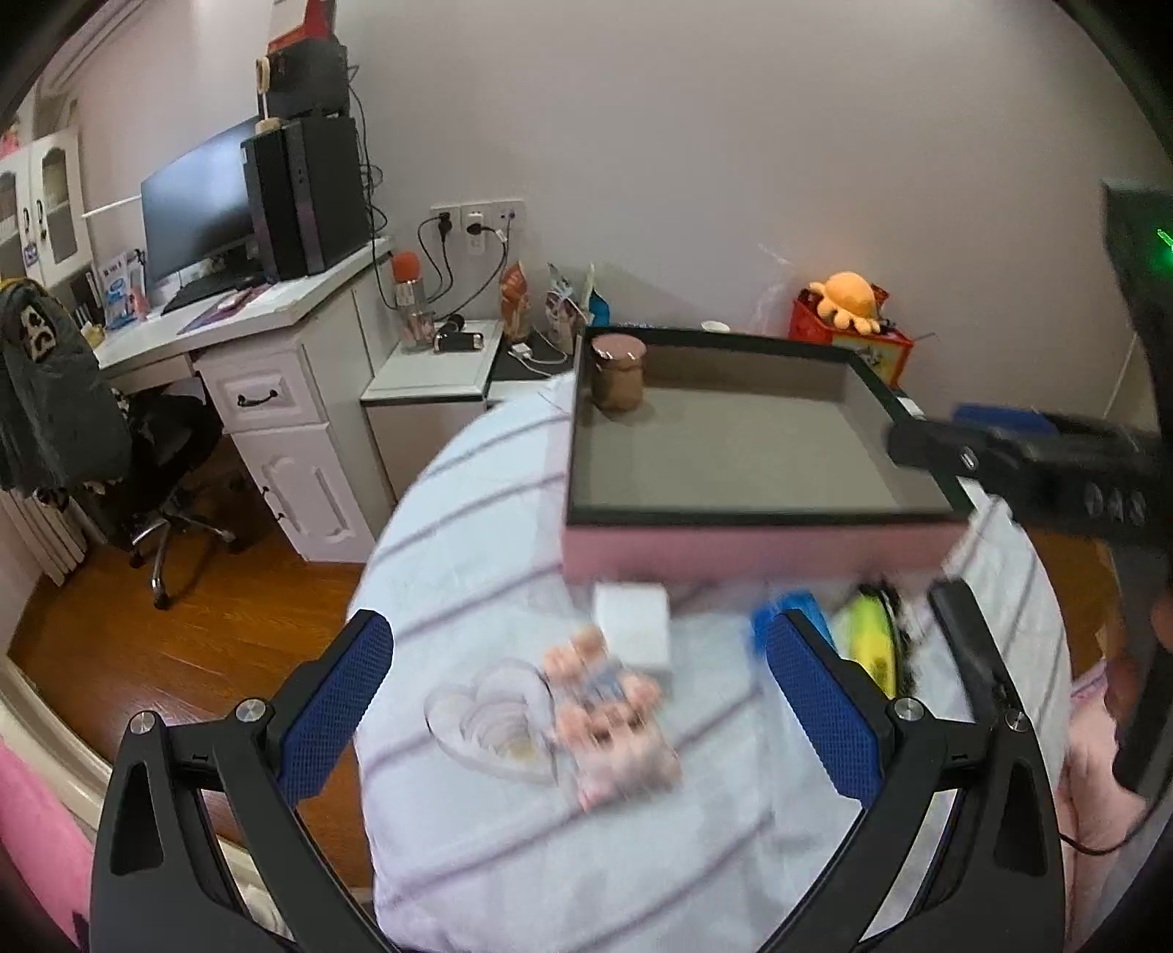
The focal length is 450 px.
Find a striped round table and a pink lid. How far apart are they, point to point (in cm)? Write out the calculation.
Striped round table: at (470, 470), depth ~ 33.2 cm
Pink lid: at (619, 348), depth ~ 36.4 cm
Difference in the image plane ~ 15.4 cm
Depth difference = 36.4 - 33.2 = 3.2 cm
Straight-line distance = sqrt(difference in the image plane**2 + depth difference**2) = sqrt(15.4**2 + 3.2**2) = 15.7 cm
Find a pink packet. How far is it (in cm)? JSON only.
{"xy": [613, 723], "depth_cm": 17.0}
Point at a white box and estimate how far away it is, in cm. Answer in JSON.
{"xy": [635, 624], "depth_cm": 22.0}
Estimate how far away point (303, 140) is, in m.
0.579
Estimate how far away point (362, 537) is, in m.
1.045
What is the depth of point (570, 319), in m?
1.074
